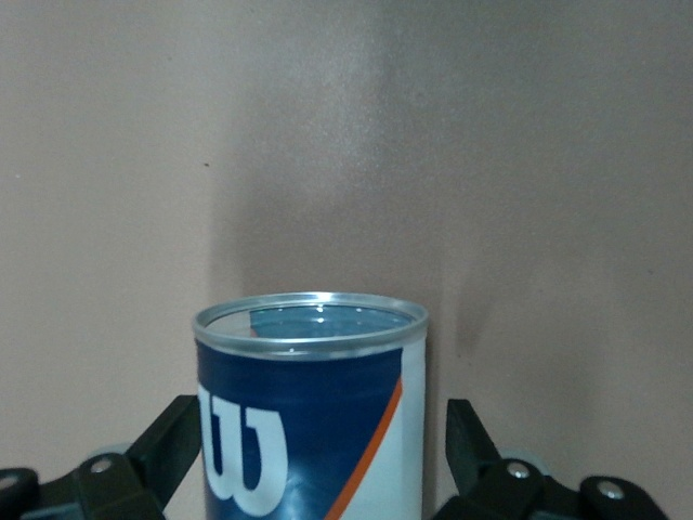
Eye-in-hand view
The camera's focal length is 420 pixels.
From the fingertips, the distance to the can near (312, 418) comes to 6 cm.
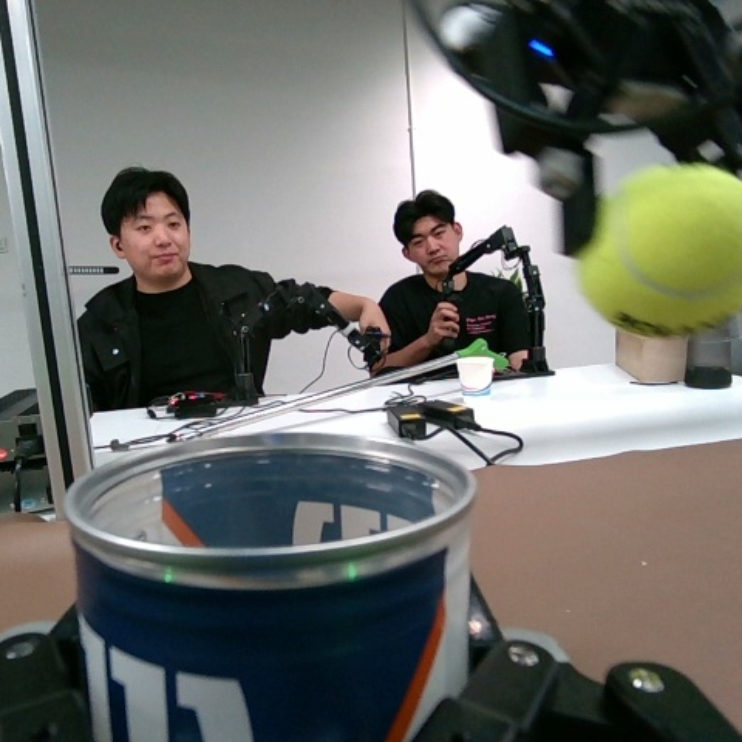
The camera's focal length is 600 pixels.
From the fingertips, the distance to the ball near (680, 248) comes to 30 cm.
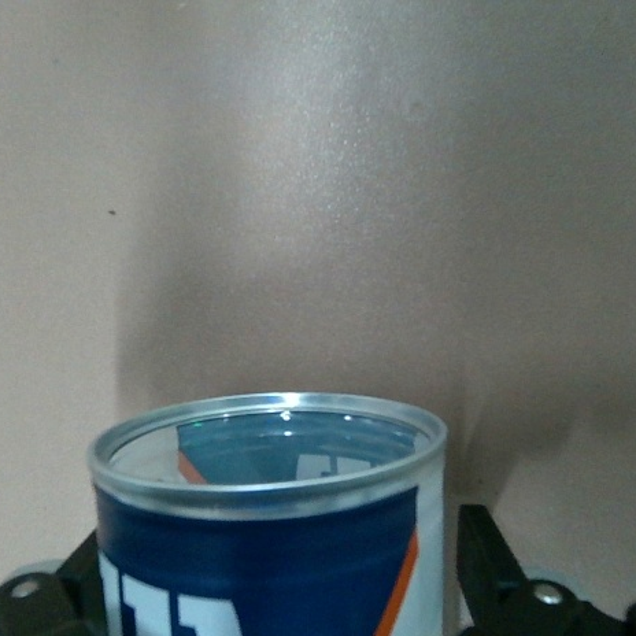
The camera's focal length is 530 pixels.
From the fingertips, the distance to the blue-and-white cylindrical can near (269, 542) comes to 8 cm.
